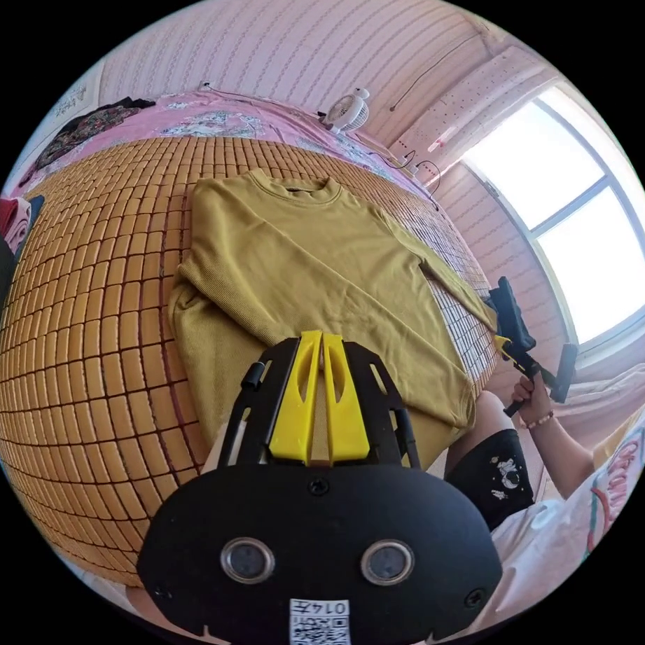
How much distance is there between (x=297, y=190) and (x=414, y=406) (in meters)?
0.415

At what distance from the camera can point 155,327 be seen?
0.148m

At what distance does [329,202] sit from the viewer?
35.0 centimetres

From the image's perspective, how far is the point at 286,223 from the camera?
278 mm

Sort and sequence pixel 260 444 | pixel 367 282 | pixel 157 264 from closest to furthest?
pixel 260 444, pixel 157 264, pixel 367 282

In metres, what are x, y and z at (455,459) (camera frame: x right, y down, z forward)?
(0.282, 0.287, 0.296)

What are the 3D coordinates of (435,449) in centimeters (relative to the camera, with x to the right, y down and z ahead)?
(17.3, 19.3, 23.3)

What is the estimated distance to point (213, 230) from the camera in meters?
0.185

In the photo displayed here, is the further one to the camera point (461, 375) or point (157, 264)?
point (461, 375)

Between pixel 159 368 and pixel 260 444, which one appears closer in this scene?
pixel 260 444

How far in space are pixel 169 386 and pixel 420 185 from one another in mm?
1417

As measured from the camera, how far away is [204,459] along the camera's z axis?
127 mm

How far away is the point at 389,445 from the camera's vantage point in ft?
0.191

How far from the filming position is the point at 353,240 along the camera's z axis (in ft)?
1.097

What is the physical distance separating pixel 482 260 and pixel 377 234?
1.368 meters

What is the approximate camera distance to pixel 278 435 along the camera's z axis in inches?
2.46

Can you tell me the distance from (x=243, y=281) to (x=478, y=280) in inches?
36.60

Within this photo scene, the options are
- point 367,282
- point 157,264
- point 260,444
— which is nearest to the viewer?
point 260,444

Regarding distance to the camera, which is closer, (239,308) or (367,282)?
(239,308)

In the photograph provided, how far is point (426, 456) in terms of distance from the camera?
0.221 metres

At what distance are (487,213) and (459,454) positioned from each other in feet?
5.351

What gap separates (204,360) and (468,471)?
0.470 meters

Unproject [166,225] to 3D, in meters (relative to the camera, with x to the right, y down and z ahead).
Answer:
(-0.204, -0.128, 0.192)
